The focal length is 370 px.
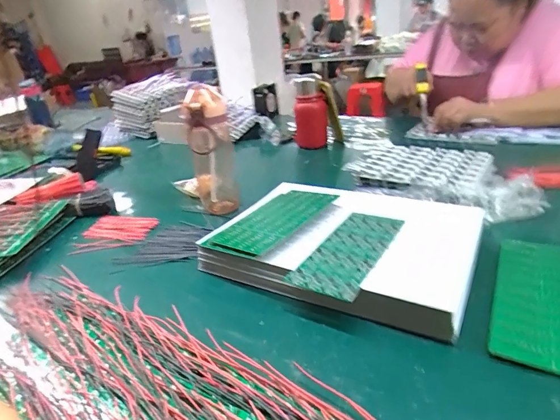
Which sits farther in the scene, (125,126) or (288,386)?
(125,126)

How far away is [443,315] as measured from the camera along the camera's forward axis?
34.4cm

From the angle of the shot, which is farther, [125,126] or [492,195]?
[125,126]

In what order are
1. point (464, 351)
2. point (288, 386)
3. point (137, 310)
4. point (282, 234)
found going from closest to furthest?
point (288, 386)
point (464, 351)
point (137, 310)
point (282, 234)

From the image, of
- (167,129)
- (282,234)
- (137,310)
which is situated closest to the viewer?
(137,310)

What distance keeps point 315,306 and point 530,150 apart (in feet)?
2.164

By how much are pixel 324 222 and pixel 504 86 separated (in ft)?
2.764

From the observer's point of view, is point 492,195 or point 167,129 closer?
point 492,195

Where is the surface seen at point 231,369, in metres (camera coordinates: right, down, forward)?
(-0.045, 0.146, 0.340)

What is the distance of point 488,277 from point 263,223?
1.018 ft

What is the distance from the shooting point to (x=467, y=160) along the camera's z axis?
68.8cm

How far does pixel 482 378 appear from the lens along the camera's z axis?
0.316m

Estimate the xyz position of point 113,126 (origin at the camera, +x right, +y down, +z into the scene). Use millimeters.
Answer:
(-577, -288, 1281)

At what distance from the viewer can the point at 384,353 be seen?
351 mm

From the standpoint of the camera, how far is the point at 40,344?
0.398 metres

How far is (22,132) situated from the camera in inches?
50.25

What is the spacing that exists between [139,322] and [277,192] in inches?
12.24

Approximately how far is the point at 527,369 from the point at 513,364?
1.0cm

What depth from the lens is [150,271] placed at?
51.8 centimetres

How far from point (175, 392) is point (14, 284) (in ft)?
1.122

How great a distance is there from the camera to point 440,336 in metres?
0.354

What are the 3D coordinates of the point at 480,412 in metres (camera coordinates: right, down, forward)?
(0.158, 0.159, 0.291)

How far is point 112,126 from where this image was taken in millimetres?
1284
